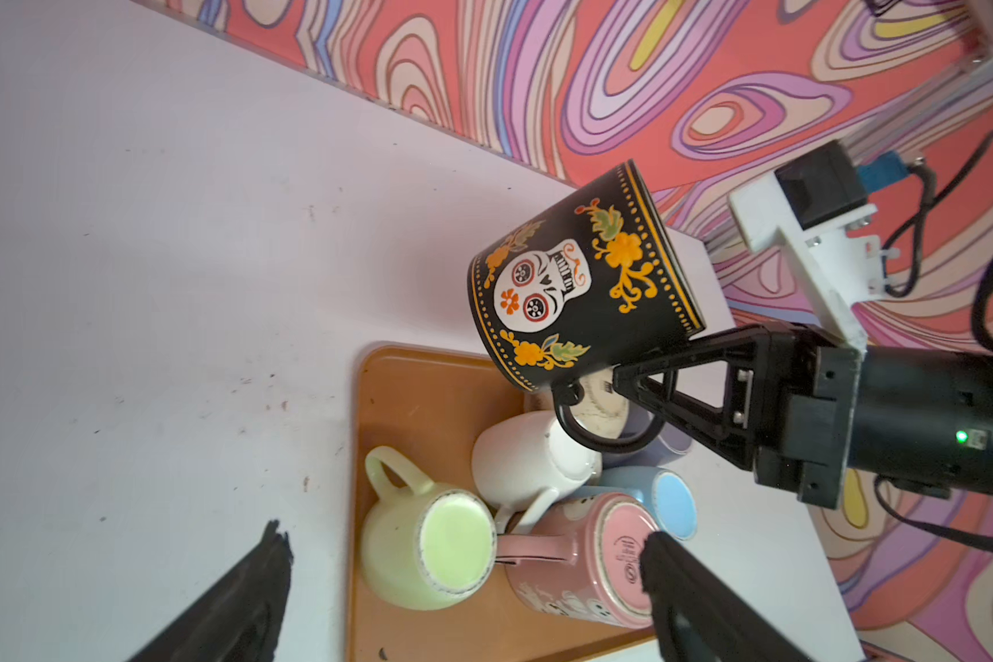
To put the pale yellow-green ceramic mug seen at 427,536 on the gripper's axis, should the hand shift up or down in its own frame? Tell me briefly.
Go down.
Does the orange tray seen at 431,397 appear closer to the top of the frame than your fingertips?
Yep.
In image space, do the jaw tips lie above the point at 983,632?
Yep.
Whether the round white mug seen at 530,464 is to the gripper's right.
Yep
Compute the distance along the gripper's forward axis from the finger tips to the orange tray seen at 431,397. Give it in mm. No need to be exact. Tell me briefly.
Around 260 millimeters to go.
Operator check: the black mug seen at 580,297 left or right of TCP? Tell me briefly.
Right, no doubt.
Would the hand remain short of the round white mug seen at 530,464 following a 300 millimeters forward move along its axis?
Nope
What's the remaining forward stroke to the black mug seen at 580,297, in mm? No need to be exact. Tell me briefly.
Something like 135 millimeters.
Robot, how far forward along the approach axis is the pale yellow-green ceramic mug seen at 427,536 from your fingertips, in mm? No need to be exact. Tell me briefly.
Around 97 millimeters to go.
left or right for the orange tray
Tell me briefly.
Left, as far as I can tell.
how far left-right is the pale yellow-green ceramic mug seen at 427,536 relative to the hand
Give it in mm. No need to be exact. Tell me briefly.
Maybe 24 millimeters left.
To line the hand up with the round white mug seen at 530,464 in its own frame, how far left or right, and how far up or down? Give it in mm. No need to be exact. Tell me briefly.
Go 54 millimeters right and 144 millimeters down.
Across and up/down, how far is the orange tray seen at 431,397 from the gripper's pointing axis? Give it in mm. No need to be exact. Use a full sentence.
It's 34 millimeters left and 138 millimeters down in the gripper's frame.
